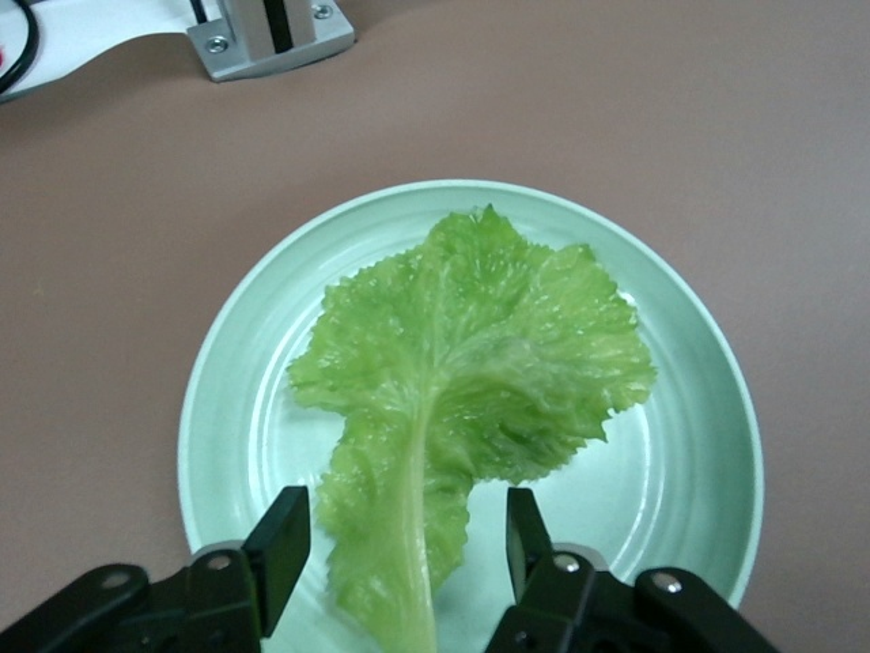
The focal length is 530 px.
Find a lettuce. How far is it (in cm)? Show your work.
Position in the image: (476, 354)
Edge pixels: (329, 531), (567, 246)
Apparent span = sqrt((567 - 329)^2 + (531 - 246)^2) = 371 px
Physical span: about 13.1 cm
Distance from the camera = focal length * physical span / apparent span = 530 * 13.1 / 371 = 18.7 cm
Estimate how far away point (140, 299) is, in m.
0.221
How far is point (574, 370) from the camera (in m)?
0.179
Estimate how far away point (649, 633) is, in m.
0.099
